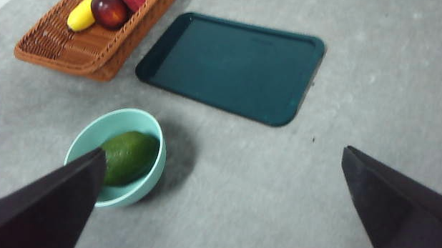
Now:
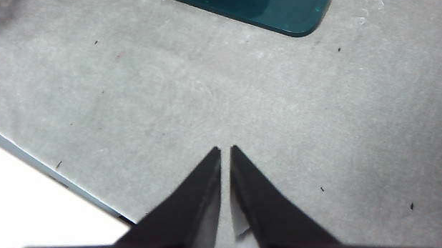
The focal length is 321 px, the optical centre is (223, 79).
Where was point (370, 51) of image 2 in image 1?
[341, 141]
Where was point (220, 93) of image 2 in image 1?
[205, 181]
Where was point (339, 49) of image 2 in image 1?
[313, 140]
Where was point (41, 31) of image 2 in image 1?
[51, 121]
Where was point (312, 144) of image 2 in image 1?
[288, 235]
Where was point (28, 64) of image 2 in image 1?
[36, 152]
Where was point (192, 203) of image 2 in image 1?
on the gripper
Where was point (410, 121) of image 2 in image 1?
hidden
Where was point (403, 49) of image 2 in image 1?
[371, 140]
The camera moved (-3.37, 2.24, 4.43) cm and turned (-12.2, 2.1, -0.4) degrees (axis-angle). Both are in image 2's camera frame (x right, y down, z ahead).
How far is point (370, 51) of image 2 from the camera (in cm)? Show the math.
Same point in image 1: (341, 141)
Lens distortion: small
Corrected for the turn = (341, 141) rotated by (12.2, -2.1, 0.4) degrees = (326, 72)
Disparity in x = 326 − 370 = -44 px
Pixels from centre = 326 − 223 = 103 px
Depth = (focal length × move right − pixels from centre × move ahead) / disparity = (321 × (-3.37) − 103 × 4.43) / (-44) = (-1081.77 − 456.29) / (-44) = -1538.06 / (-44) = 35.0 cm
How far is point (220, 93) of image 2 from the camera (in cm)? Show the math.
Same point in image 1: (205, 181)
Lens distortion: small
Corrected for the turn = (205, 181) rotated by (12.2, -2.1, 0.4) degrees = (194, 110)
Disparity in x = 194 − 220 = -26 px
Pixels from centre = 194 − 223 = -29 px
Depth = (focal length × move right − pixels from centre × move ahead) / disparity = (321 × (-3.37) − (-29) × 4.43) / (-26) = (-1081.77 − (-128.47)) / (-26) = -953.3 / (-26) = 36.7 cm
